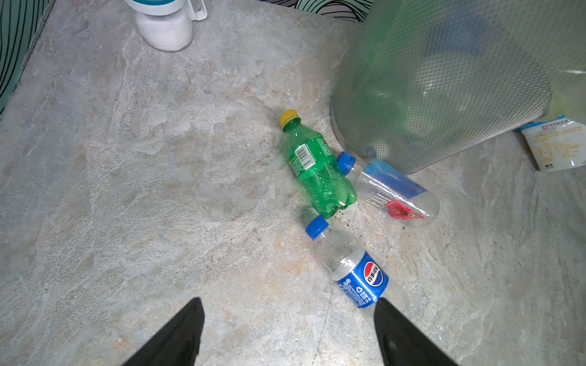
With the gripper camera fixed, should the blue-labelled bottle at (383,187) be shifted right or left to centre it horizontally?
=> Left.
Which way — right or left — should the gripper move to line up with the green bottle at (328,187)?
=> Right.
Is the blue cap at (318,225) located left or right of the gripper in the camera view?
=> Right.
